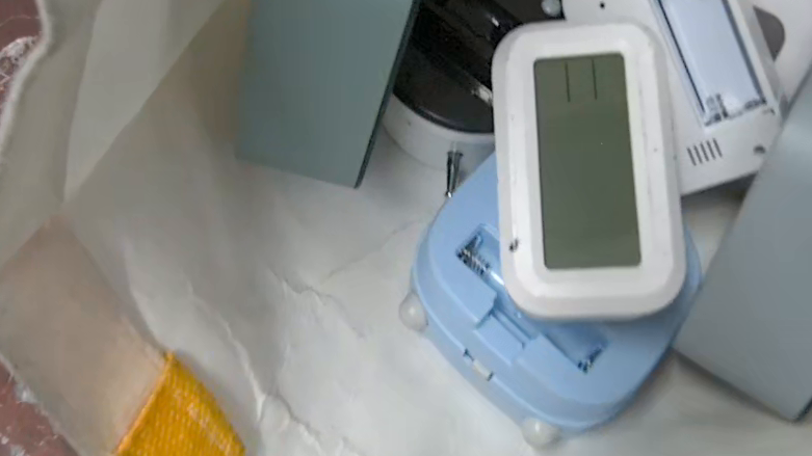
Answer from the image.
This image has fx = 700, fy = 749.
Question: If a banner gradually covered the image from the top down, which of the white digital alarm clock at pixel (x=588, y=203) or the light blue alarm clock at pixel (x=561, y=376) would be hidden first?
1. the light blue alarm clock
2. the white digital alarm clock
Answer: 2. the white digital alarm clock

Question: Which border of the image, right or left, is farther from the white digital alarm clock at pixel (x=588, y=203)?
1. left
2. right
Answer: 1. left

